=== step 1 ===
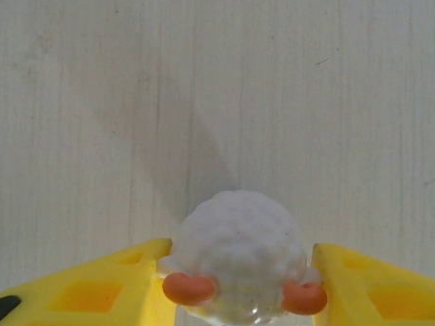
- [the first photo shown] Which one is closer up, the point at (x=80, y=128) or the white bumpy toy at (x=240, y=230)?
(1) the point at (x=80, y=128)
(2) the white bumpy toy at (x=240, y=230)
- (2)
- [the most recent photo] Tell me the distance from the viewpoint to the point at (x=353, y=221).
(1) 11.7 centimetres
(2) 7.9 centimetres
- (1)
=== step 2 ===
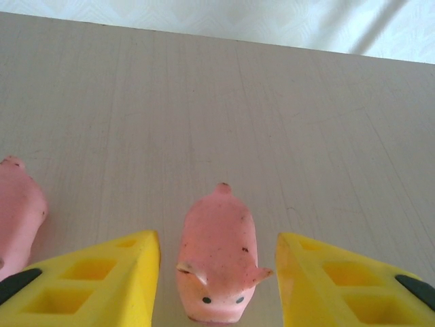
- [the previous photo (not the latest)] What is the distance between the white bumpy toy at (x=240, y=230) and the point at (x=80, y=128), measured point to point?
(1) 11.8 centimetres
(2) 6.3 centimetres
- (2)
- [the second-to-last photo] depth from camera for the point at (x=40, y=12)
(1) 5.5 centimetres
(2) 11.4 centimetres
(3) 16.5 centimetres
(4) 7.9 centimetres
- (2)
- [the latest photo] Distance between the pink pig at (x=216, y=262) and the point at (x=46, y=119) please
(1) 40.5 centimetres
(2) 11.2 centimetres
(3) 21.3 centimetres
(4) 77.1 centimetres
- (2)
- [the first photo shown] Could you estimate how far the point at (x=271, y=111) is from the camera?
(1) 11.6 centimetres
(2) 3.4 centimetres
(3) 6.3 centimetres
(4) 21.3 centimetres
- (1)
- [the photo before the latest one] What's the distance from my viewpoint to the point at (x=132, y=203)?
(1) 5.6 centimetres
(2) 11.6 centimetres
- (2)
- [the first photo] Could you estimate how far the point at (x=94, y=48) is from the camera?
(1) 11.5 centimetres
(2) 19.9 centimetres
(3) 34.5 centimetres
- (1)
